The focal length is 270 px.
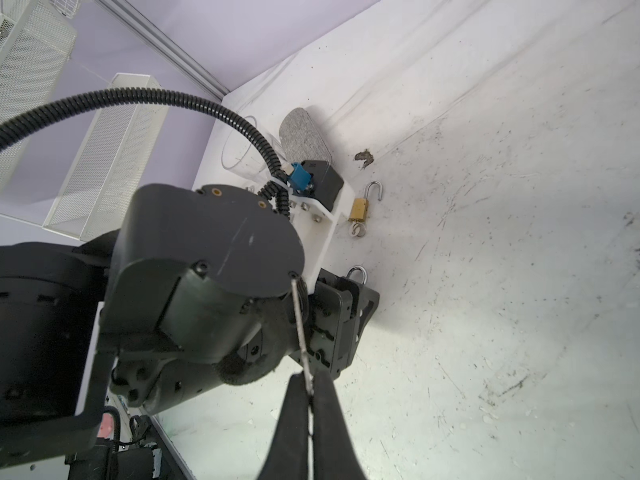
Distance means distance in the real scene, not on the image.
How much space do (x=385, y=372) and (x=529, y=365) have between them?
4.26 inches

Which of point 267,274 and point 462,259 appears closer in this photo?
point 267,274

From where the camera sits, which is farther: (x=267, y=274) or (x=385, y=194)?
(x=385, y=194)

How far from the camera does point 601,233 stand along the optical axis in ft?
0.64

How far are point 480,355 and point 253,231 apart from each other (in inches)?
8.00

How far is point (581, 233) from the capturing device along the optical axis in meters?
0.20

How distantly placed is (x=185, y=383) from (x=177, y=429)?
383 mm

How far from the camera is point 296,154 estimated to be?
383 millimetres

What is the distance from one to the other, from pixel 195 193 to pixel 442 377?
227 mm

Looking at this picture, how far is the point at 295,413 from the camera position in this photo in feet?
0.24

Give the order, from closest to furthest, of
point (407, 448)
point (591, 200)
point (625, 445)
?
point (625, 445)
point (591, 200)
point (407, 448)

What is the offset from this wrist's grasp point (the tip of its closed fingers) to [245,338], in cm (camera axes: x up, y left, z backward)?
(1.1, 2.4, -1.2)

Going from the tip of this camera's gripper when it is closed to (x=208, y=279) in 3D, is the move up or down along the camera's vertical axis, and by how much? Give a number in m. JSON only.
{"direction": "up", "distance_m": 0.036}

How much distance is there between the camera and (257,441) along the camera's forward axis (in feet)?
1.05

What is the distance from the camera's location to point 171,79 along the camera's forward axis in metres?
0.68

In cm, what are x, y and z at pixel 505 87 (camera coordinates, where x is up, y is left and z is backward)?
(13.8, -17.9, -26.6)

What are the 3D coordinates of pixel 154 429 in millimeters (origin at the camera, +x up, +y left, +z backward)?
(-292, 274, -440)

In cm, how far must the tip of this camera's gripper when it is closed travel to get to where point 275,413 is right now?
26.6

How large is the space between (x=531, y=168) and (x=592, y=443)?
7.15 inches

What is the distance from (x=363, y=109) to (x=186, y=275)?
0.36m

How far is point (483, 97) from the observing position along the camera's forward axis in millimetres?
276

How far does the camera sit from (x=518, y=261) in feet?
0.72

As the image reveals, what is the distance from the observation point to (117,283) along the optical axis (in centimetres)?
8.2

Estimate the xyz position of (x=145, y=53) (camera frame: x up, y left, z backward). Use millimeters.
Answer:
(430, 431, -629)

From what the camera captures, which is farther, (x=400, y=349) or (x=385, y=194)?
(x=385, y=194)

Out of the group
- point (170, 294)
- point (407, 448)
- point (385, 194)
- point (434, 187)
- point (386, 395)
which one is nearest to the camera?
point (170, 294)

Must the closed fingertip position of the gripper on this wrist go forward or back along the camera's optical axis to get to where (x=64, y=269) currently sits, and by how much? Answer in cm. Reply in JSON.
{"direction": "forward", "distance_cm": 3.1}
